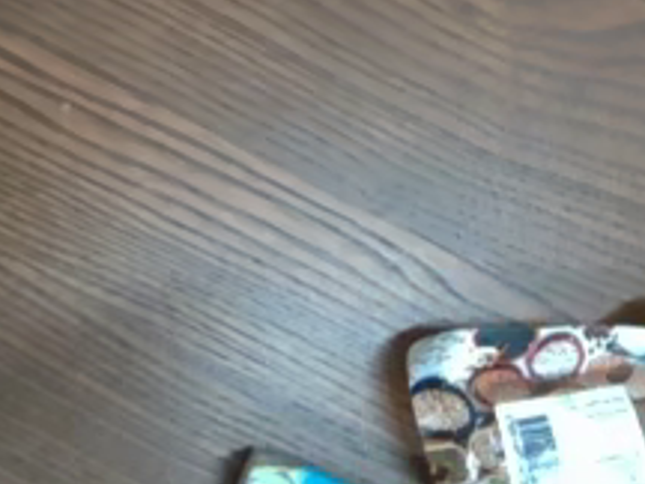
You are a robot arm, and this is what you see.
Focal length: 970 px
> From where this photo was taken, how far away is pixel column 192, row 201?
From the viewpoint of this photo, pixel column 192, row 201 is 33.8 cm away.
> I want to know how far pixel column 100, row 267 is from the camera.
Pixel column 100, row 267 is at a depth of 33.0 cm.
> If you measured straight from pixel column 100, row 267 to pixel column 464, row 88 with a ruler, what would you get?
The actual distance between pixel column 100, row 267 and pixel column 464, row 88 is close to 14.8 cm.
